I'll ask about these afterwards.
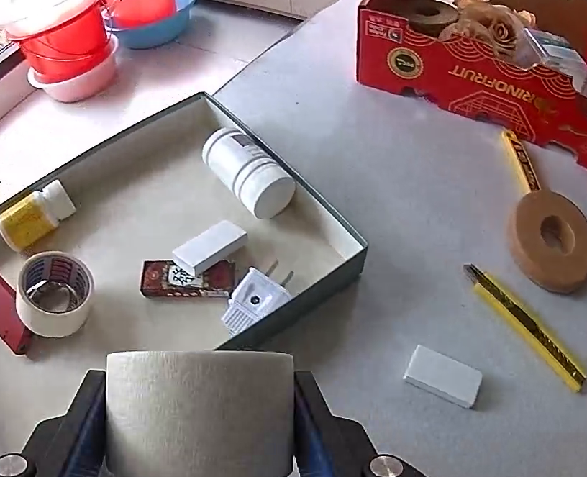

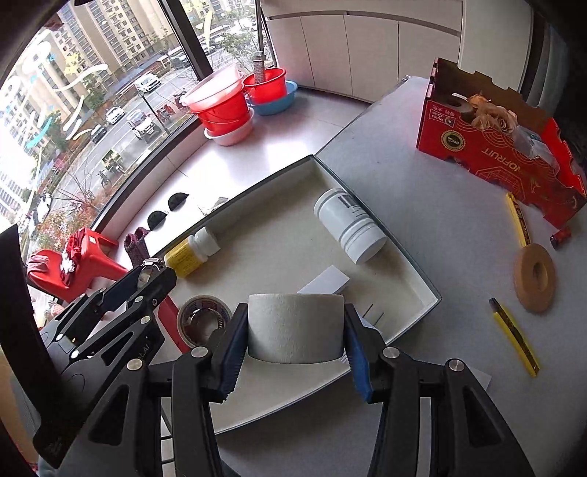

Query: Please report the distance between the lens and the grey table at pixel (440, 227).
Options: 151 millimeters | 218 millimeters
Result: 218 millimeters
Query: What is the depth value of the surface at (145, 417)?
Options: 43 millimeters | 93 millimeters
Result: 43 millimeters
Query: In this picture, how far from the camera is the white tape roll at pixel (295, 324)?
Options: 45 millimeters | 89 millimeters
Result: 89 millimeters
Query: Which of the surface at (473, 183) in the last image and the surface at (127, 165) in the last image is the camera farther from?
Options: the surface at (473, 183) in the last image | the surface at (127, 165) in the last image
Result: the surface at (127, 165) in the last image
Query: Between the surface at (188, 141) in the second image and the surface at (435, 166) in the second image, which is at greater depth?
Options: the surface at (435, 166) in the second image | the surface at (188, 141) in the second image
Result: the surface at (188, 141) in the second image
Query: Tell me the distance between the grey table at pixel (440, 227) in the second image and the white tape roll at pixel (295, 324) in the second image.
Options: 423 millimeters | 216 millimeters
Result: 216 millimeters
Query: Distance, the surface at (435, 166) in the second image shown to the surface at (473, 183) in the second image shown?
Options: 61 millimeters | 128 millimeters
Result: 61 millimeters
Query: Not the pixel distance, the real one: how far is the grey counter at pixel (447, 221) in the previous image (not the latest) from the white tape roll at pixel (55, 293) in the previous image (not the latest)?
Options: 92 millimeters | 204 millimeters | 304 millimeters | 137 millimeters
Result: 304 millimeters
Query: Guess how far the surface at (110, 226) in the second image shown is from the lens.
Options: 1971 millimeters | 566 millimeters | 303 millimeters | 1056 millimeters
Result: 1056 millimeters
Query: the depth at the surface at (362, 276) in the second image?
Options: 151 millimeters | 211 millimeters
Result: 211 millimeters
